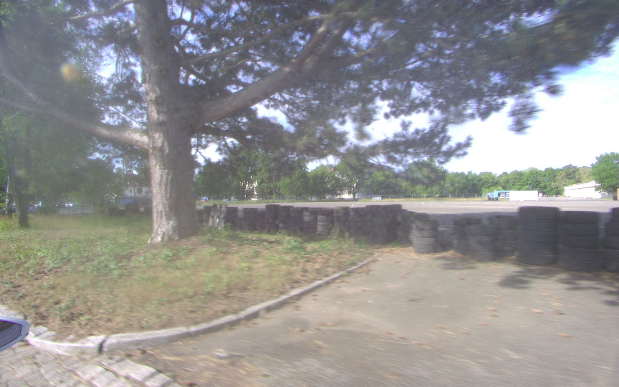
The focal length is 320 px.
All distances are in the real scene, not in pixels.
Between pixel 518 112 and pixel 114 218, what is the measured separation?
18346 millimetres

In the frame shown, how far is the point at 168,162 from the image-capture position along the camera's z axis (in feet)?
22.7

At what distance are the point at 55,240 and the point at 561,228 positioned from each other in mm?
12563

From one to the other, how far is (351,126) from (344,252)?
10.7ft

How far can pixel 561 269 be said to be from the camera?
6287mm

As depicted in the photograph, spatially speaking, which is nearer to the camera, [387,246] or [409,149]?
[387,246]

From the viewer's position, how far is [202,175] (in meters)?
14.3

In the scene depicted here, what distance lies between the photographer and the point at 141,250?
21.5 feet

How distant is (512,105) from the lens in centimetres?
385

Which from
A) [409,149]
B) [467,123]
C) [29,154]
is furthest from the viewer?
[29,154]

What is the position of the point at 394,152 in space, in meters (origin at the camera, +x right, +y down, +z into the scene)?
(2.71, -1.45, 10.12)

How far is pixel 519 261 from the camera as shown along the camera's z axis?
268 inches

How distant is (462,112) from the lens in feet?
13.6

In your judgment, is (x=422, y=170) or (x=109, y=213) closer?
(x=422, y=170)

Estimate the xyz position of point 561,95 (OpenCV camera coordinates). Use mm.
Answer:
(2926, -1161, 3678)

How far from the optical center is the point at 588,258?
5859 mm

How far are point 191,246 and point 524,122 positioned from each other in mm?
5937

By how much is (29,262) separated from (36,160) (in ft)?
34.8

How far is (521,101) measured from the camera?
3.83 meters

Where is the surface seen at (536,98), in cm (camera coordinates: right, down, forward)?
(272, -117, 380)

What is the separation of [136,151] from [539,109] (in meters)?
14.6

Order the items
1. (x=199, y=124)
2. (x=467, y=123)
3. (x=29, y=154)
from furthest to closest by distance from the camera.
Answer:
(x=29, y=154)
(x=199, y=124)
(x=467, y=123)
